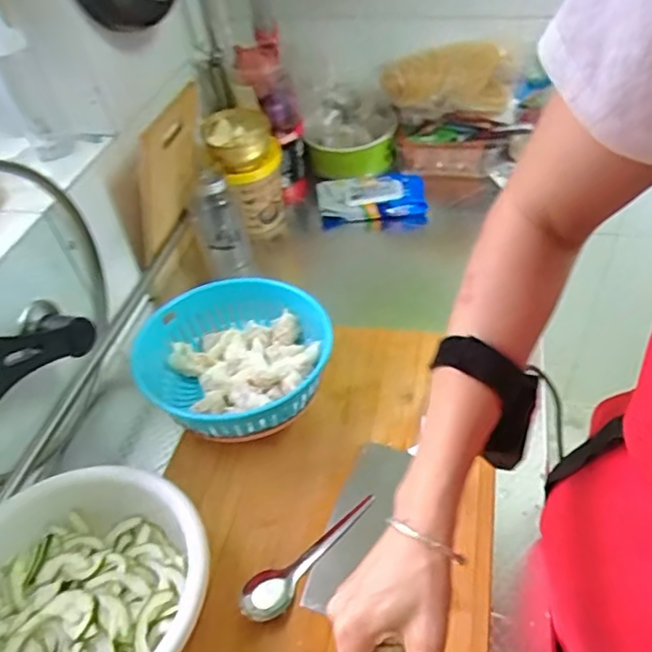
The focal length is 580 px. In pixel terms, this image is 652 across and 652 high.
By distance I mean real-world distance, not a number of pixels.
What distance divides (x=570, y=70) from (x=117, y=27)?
64.8cm

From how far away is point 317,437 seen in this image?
2.171 feet

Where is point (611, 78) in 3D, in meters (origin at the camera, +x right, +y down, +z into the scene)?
(0.125, -0.107, 0.258)

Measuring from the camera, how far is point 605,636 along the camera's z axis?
1.179 ft

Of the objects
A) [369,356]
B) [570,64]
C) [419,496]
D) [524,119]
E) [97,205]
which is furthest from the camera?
[524,119]

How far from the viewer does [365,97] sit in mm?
1052

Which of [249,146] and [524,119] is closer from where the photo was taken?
[249,146]

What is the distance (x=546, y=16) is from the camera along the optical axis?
1.021m

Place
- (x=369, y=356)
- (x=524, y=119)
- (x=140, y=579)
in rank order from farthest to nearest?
(x=524, y=119), (x=369, y=356), (x=140, y=579)

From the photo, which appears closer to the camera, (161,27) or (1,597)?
(1,597)

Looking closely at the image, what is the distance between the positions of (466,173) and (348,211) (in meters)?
0.236

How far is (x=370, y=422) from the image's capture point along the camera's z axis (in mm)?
668

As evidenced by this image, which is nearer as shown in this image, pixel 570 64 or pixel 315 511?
pixel 570 64

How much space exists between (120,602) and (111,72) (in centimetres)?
65.3

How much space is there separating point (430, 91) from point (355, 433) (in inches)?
23.42

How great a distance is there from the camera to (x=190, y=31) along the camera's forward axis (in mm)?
890

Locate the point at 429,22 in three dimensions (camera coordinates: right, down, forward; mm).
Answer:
(171, -485, 988)

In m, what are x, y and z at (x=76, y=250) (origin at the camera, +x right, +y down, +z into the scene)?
(-0.275, -0.081, 0.684)

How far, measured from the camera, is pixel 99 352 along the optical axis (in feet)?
2.420

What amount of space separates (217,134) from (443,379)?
0.640m

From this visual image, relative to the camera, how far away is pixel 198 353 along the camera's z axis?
0.712m

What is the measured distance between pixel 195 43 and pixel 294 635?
0.826 meters

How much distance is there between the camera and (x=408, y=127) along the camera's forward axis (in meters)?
1.062
